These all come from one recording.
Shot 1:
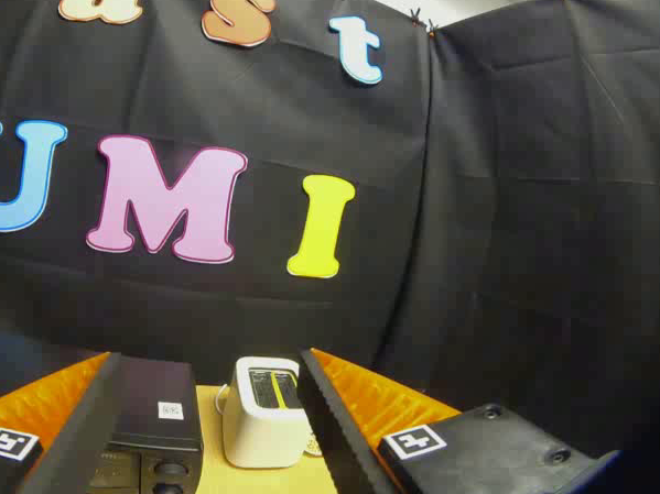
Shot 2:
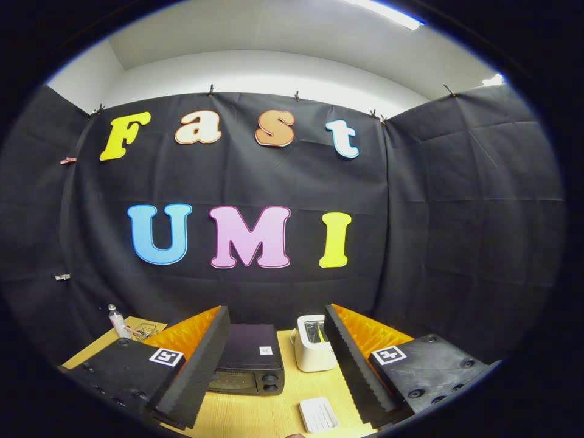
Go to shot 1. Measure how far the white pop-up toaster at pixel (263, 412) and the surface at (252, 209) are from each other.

It comes to 55.7 centimeters.

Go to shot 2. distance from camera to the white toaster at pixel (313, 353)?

The camera is 42.0 centimeters from the white toaster at pixel (313, 353).

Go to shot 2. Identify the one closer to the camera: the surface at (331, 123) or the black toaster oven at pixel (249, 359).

The black toaster oven at pixel (249, 359), by the look of it.

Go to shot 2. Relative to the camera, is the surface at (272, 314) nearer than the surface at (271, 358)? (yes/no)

No

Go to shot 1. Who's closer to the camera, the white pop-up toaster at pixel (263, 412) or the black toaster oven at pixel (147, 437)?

The black toaster oven.

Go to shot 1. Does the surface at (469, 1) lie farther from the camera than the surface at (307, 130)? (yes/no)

Yes

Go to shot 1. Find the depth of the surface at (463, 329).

Estimated at 98.5 centimeters.

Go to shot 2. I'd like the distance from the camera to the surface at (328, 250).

Depth: 93.8 centimeters.

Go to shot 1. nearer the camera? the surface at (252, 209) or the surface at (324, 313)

Pretty sure it's the surface at (252, 209).

